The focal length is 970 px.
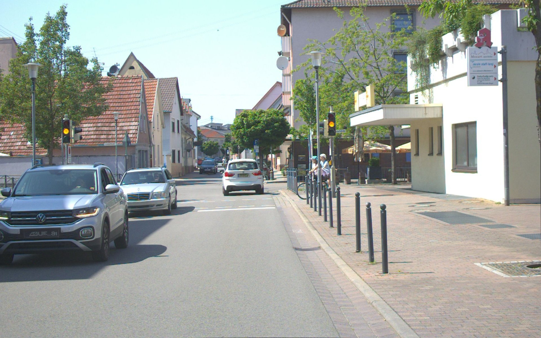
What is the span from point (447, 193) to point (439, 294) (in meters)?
23.3

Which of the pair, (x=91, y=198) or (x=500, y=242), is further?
(x=500, y=242)

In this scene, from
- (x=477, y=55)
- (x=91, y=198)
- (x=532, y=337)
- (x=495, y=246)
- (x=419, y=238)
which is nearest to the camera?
(x=532, y=337)

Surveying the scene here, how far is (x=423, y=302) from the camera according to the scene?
10426mm

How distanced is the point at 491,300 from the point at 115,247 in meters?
6.93

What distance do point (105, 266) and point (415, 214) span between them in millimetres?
12451

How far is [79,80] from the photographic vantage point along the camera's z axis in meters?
37.7

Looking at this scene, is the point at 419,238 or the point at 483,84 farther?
the point at 483,84

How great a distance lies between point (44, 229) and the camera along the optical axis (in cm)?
1452

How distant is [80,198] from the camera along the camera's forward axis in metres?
15.2

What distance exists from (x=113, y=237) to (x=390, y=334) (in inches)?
296

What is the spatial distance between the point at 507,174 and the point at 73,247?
612 inches

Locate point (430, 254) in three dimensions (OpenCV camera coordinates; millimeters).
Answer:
(2640, 1441, 15802)

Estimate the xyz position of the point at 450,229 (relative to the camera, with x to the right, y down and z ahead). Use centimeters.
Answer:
(382, 134, 2028)

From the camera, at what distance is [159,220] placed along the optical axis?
27.2 meters

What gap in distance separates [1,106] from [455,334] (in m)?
41.5

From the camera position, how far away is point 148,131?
220 ft

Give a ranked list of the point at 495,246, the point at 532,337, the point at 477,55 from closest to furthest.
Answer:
the point at 532,337, the point at 495,246, the point at 477,55

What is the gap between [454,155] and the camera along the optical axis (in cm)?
3280

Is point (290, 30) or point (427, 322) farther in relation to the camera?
point (290, 30)

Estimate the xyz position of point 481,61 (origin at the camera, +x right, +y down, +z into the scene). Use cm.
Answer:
(571, -276, 2583)

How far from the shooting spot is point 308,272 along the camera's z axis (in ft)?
46.3

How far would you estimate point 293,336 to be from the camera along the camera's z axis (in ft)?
28.3
